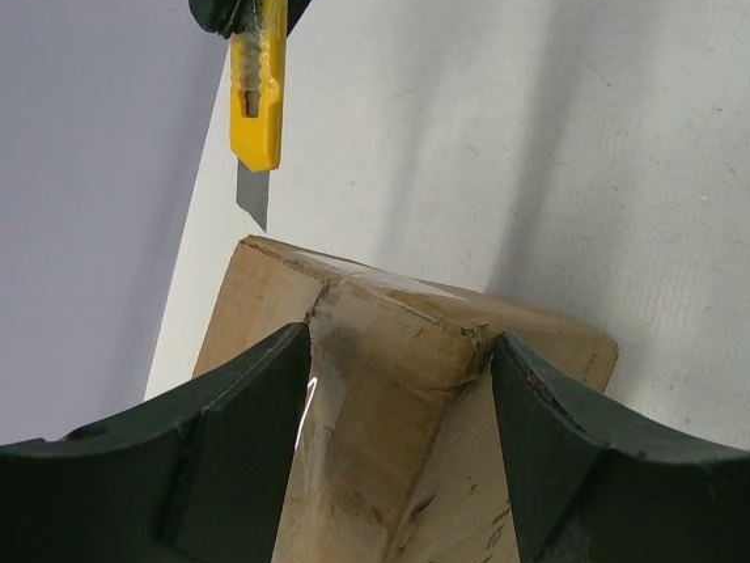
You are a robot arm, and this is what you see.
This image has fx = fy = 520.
Input: Estimate depth: the box seen at <393, 339>.
Output: 14.9 centimeters
Input: Estimate depth: the knife seen at <258, 72>.
Output: 15.9 centimeters
Input: Estimate depth: the short grey blade seen at <253, 193>.
Output: 18.0 centimeters
Input: How far to the side of the end effector does the knife seen at <258, 72> lie?
Output: Left 4.5 centimeters
Input: what sideways move puts the gripper in line with the short grey blade seen at <253, 193>?
Output: Left 5.3 centimeters
